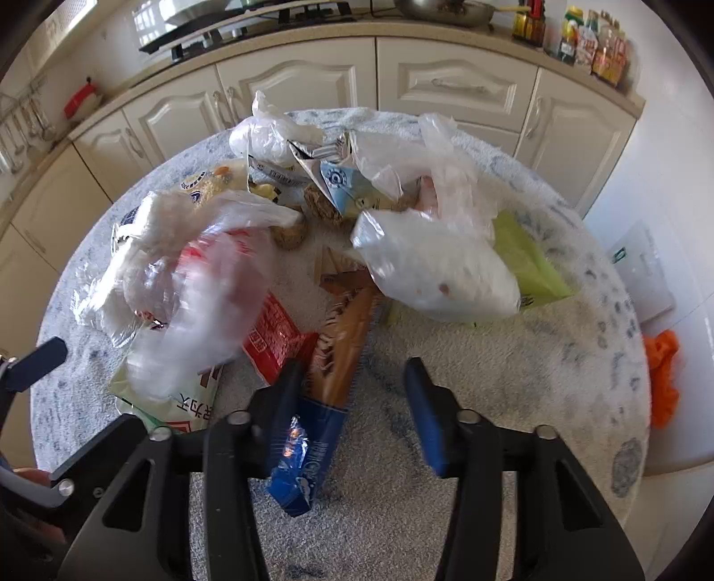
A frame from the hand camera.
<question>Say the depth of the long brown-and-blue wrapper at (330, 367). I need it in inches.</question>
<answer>Somewhere near 4 in.</answer>
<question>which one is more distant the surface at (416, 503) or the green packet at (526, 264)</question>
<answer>The green packet at (526, 264) sits farther back.</answer>
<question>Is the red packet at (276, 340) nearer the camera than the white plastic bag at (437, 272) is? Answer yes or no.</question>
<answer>No</answer>
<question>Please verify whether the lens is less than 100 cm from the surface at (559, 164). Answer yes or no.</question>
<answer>Yes</answer>
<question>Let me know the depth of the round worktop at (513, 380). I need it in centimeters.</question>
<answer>12 cm, roughly.</answer>
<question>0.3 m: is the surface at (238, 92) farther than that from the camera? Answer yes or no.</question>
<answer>Yes</answer>
